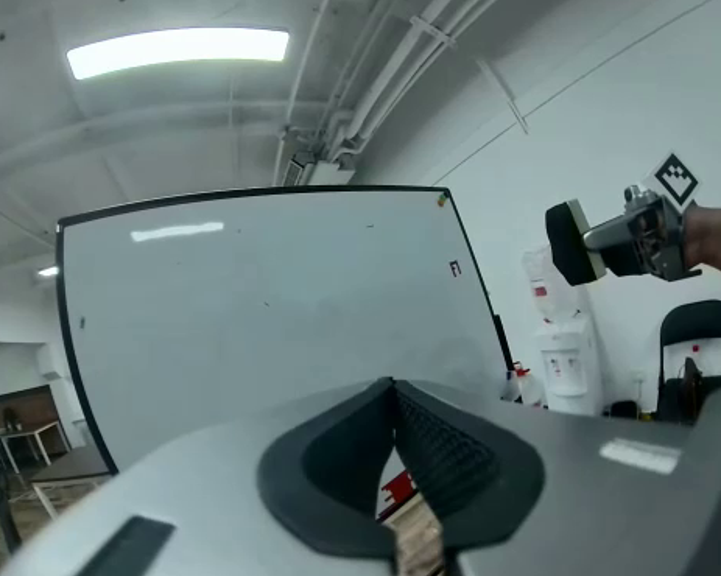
- Distance of pixel (239, 126) from the lens, in m?
- 2.04 meters
- I wonder if pixel (372, 173) is further away from the camera than pixel (536, 386).
- yep
- Measure pixel (372, 173) to pixel (536, 386), straight line. Answer in m.
- 2.84 meters
- What's the distance to pixel (371, 108) from the camera position, in m?
- 1.62 meters
- What depth would a depth sensor at the camera report for pixel (291, 179), in m?
- 2.69 meters
- Give me the range from the camera to pixel (566, 319). Answer in m.
- 1.07 meters
- how far away is pixel (457, 49) from the camera in this shot
Answer in m.
- 1.28 meters
